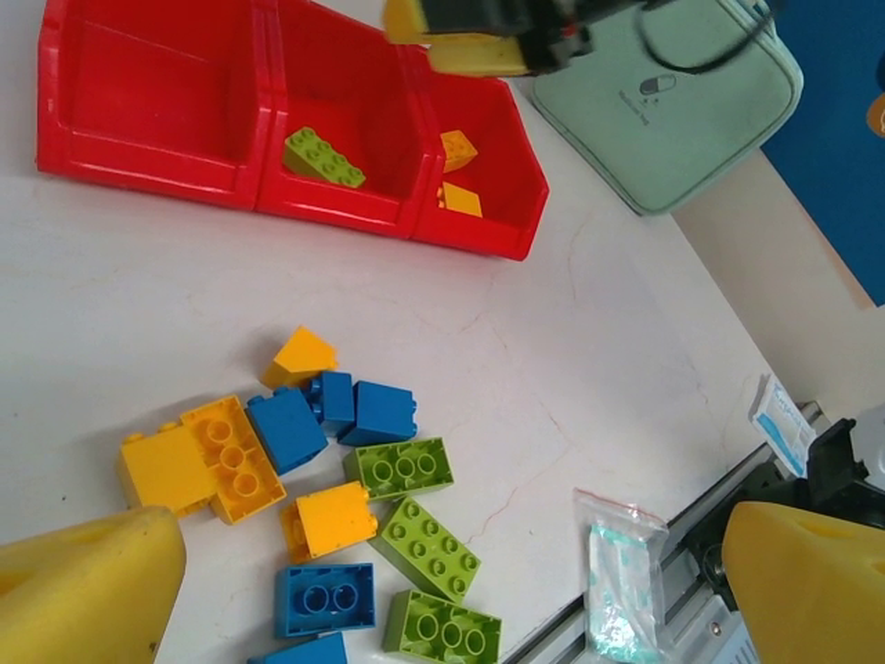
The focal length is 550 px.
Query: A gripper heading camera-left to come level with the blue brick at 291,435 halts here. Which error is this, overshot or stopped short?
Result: stopped short
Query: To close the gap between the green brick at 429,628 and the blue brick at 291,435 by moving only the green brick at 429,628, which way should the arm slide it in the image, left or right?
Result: left
